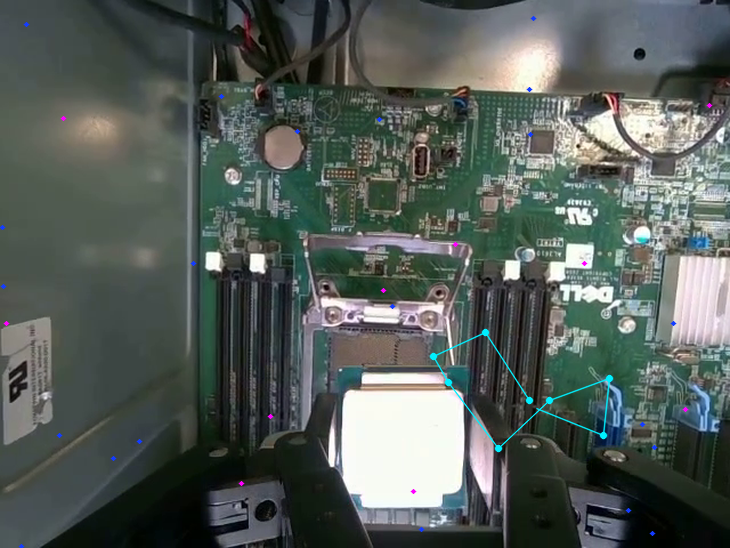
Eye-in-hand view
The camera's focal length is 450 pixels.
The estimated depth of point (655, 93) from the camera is 0.22 m.
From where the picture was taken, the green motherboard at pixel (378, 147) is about 0.21 m away.
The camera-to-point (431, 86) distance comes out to 0.22 m.
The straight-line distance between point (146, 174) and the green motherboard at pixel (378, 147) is 0.10 m.
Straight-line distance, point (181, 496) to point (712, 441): 0.25 m.
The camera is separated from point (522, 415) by 0.22 m.
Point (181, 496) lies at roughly 0.09 m from the camera.
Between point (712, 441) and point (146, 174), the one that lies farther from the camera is point (712, 441).
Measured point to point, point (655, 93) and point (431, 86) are 0.11 m apart.
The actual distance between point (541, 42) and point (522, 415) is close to 0.18 m.
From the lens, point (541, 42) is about 0.22 m away.
